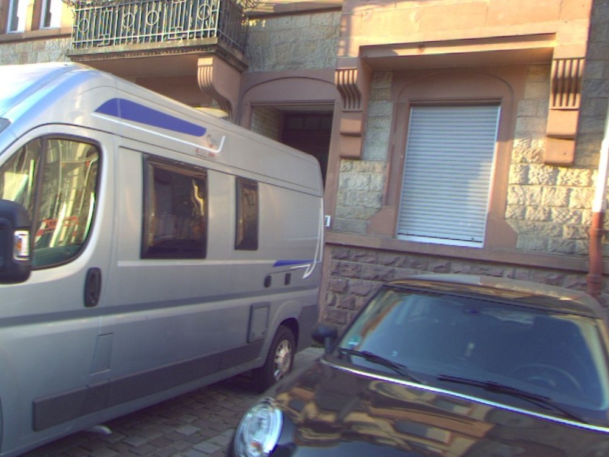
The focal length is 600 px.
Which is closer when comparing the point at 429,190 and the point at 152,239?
the point at 152,239

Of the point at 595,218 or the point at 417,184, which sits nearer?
the point at 595,218

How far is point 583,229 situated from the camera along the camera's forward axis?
7.81m

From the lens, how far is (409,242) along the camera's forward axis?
834 centimetres

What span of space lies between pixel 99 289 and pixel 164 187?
1.54 metres

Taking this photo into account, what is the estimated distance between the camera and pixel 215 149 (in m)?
4.55

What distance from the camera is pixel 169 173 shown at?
3949mm

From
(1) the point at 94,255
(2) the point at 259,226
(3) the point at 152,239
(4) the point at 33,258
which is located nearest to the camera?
(4) the point at 33,258

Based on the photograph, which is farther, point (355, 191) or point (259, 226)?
point (355, 191)

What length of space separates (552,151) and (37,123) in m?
6.61

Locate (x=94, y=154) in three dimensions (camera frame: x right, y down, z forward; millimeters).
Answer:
(-1209, -415, 3317)

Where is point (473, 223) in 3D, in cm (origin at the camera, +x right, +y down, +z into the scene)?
(218, -6, 846)

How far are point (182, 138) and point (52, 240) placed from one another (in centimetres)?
118

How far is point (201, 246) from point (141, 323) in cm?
86

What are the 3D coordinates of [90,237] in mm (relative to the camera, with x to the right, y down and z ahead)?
(-1204, 44, 3229)

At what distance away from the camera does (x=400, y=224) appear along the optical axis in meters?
8.77

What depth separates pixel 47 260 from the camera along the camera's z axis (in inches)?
118

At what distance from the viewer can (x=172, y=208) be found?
15.3 feet

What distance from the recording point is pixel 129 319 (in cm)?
360

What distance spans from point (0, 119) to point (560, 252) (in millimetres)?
6846

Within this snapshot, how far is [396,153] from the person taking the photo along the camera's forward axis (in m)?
8.69

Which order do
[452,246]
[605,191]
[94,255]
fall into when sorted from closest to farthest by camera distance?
[94,255] < [605,191] < [452,246]

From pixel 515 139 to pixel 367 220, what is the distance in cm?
206
